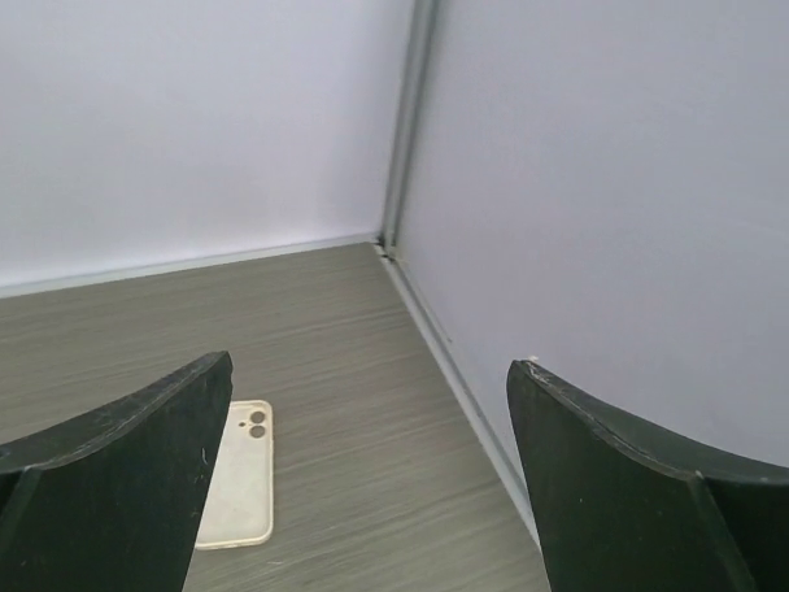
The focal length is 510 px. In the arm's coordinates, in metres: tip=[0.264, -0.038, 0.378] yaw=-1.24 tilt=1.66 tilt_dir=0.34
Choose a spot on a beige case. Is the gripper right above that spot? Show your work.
Beige case: at (236, 519)
Spot straight below the gripper: below the image
Error right in the image ≈ -0.094 m
Error up in the image ≈ 0.099 m
Image right, in the arm's axes = (cos(yaw), sin(yaw)) = (cos(-1.24), sin(-1.24)) = (0.325, -0.946)
Image up, in the arm's axes = (-sin(yaw), cos(yaw)) = (0.946, 0.325)
Move = error right × image right + error up × image up = -0.094 × (0.325, -0.946) + 0.099 × (0.946, 0.325) = (0.063, 0.121) m
New position = tip + move = (0.264, -0.038) + (0.063, 0.121) = (0.327, 0.083) m
Distance to move = √(0.063² + 0.121²) = 0.136 m
Lined up (within 0.02 m)? 0.136 ≥ 0.02, so no
